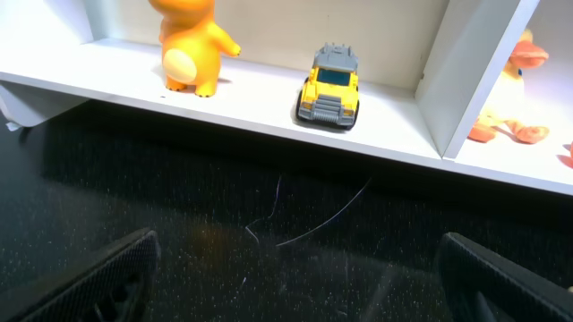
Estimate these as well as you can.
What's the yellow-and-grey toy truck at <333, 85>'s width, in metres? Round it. 0.05
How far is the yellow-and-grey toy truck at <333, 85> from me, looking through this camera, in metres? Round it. 0.29
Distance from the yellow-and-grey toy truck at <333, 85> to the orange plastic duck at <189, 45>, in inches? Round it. 6
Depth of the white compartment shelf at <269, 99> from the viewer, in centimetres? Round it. 35
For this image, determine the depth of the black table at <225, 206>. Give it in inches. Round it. 13
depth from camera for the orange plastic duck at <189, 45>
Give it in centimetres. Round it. 31
